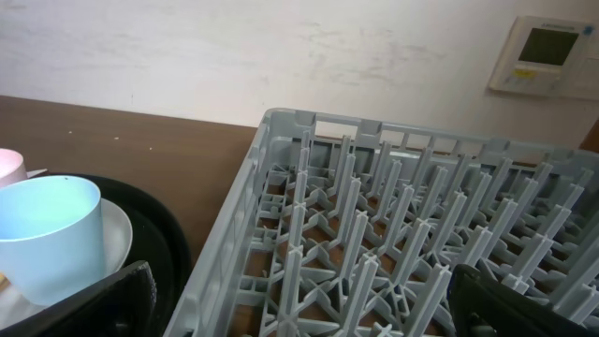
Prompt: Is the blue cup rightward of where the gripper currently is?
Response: No

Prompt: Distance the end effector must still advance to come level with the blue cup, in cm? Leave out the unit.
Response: 14.3

